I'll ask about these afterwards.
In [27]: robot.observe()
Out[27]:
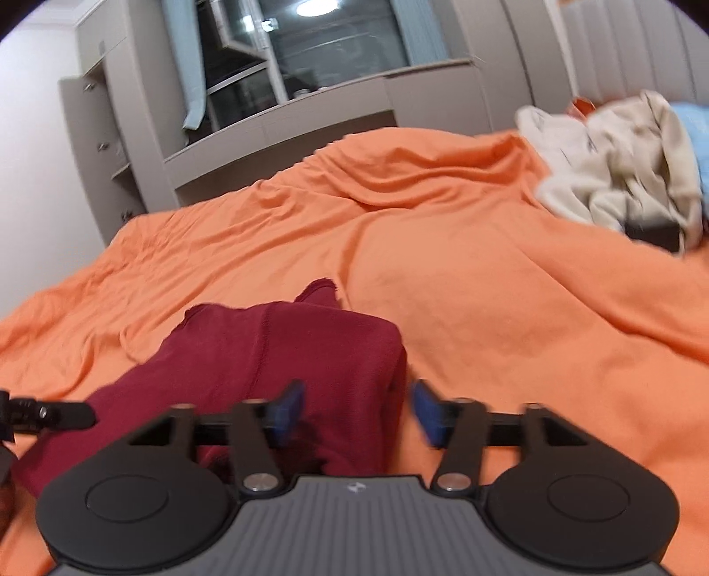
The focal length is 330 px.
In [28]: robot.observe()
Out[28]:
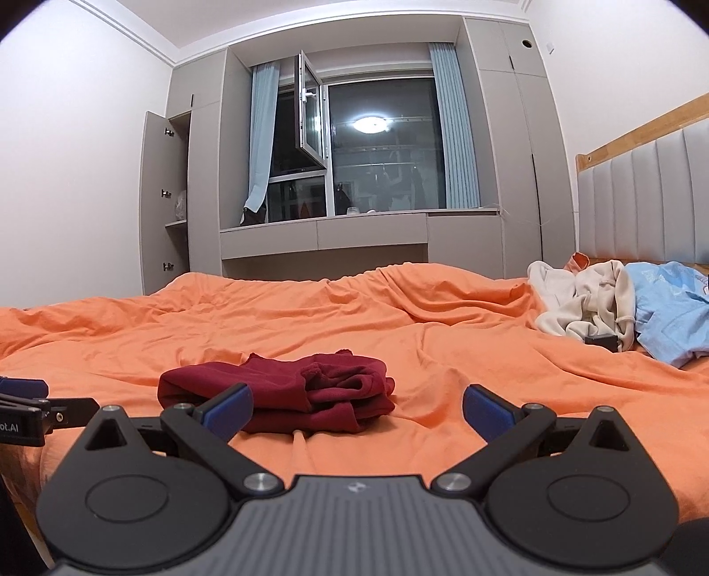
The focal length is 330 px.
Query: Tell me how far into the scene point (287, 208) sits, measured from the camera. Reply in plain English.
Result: It's roughly 109.7 inches from the lens.
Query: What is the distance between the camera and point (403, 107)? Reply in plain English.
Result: The depth is 101.8 inches.
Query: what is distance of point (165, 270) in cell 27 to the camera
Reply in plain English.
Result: 29.5 inches, roughly.
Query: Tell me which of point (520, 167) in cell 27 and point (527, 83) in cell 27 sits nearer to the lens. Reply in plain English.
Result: It's point (520, 167) in cell 27.
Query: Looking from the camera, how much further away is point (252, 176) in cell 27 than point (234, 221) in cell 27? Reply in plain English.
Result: 38.4 inches behind.
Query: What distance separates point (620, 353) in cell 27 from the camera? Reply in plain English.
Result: Somewhere near 5.9 inches.
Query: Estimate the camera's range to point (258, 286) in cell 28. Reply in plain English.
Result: It's 55.0 inches away.
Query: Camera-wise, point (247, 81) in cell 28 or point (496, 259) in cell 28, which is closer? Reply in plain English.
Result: That would be point (496, 259) in cell 28.
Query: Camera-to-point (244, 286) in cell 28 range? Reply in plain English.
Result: Somewhere near 56.4 inches.
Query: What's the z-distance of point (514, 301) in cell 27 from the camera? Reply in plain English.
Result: About 8.3 inches from the camera.
